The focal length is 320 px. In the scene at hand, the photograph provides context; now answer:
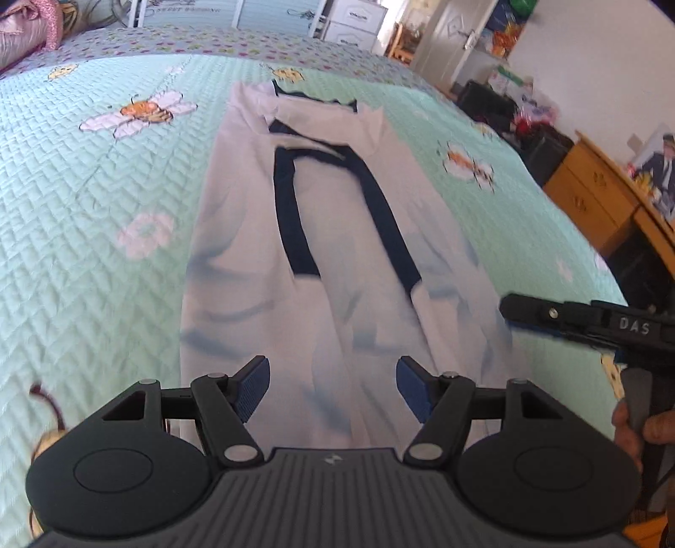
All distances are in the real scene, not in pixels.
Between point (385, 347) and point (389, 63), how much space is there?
1463 mm

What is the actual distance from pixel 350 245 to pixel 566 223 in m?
0.59

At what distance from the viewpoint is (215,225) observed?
0.804ft

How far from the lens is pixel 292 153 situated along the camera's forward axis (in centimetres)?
34.4

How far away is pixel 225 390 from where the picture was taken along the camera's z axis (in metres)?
0.10

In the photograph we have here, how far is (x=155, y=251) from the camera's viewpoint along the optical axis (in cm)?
21.9

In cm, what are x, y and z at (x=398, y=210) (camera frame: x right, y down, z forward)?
(7.5, -8.4, 33.7)

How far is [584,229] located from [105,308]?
1.54 metres

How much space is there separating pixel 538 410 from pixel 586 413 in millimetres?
315

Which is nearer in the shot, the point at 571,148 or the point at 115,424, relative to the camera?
the point at 115,424

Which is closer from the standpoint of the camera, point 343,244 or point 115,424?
point 115,424

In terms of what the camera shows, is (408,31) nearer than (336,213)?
No

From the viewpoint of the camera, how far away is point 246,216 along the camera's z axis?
0.26 meters

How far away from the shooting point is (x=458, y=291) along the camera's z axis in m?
0.28

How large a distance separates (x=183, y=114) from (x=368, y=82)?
58.6 cm

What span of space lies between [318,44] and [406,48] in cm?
330.3

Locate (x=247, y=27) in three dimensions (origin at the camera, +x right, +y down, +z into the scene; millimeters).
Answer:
(-595, -1826, 1597)

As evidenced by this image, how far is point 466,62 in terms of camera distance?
1.98m

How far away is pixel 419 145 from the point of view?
1.738 ft

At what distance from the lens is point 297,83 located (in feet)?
1.92

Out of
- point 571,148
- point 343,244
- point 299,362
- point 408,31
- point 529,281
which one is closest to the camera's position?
point 299,362

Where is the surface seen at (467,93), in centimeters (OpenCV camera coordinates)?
(78.4, -110.4, 143.3)

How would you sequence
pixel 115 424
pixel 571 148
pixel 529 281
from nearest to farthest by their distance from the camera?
1. pixel 115 424
2. pixel 529 281
3. pixel 571 148
